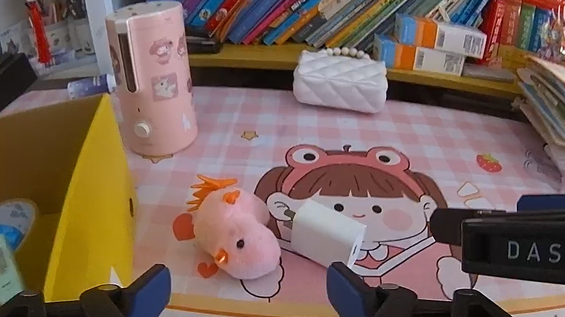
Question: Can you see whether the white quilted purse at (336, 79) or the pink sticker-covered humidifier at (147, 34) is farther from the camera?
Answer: The white quilted purse is the more distant one.

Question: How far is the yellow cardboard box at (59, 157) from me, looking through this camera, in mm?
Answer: It's 286 millimetres away.

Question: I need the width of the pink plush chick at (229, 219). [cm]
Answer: Looks like 6.2 centimetres.

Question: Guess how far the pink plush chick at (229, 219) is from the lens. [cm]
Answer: Estimated at 25.5 centimetres.

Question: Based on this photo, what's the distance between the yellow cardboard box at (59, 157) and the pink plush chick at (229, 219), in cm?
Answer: roughly 16.7 centimetres

